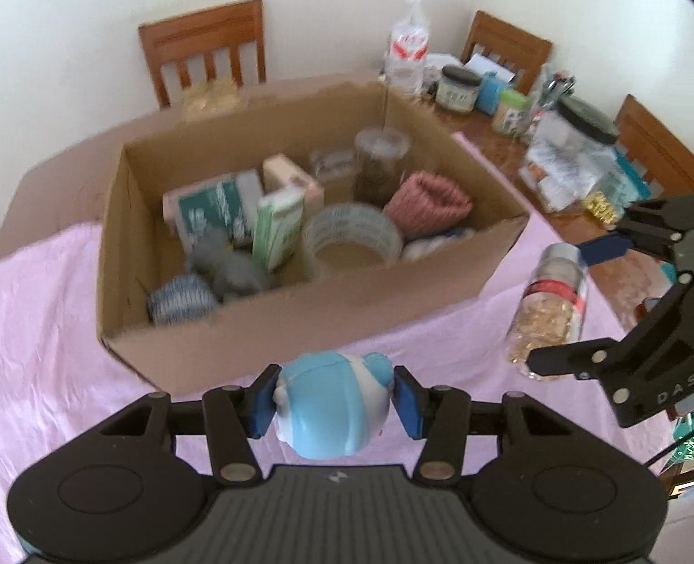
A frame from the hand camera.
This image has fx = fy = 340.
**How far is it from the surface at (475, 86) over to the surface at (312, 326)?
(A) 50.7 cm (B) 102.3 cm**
A

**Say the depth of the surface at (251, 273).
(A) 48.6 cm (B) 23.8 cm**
B

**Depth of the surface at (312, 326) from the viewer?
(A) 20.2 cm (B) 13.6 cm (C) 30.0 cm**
A

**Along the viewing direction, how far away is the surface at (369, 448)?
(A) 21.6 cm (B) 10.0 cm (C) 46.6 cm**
A

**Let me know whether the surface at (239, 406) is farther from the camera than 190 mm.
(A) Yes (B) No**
B

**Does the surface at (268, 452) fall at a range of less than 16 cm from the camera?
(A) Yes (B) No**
B

